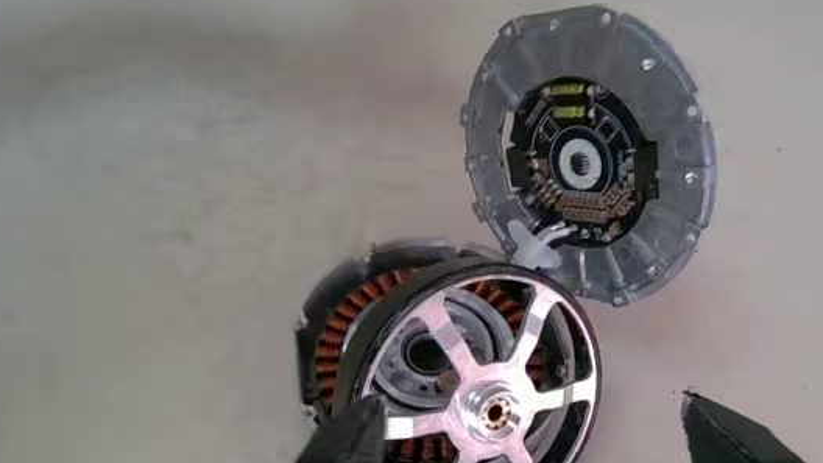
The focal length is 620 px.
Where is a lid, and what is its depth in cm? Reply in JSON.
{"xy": [591, 144], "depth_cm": 18.4}
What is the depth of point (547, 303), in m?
0.183
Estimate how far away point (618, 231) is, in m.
0.188
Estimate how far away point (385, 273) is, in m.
0.211
